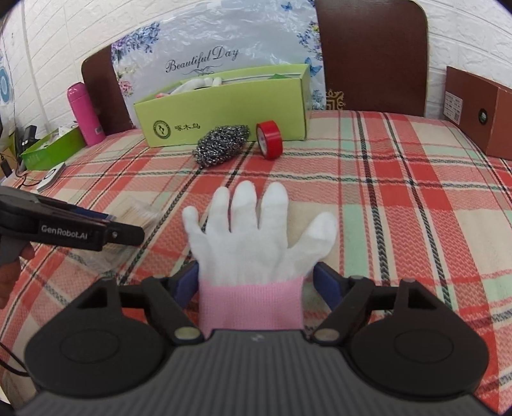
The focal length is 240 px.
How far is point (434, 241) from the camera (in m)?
0.159
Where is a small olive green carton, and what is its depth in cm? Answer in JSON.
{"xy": [251, 96], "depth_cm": 28.3}
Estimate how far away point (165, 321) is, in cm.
6.1
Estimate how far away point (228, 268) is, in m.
0.148
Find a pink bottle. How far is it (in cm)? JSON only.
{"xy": [79, 97], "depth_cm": 45.6}
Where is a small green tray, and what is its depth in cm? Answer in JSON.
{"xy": [68, 149], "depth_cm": 50.5}
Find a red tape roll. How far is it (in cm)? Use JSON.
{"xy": [267, 132], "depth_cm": 26.3}
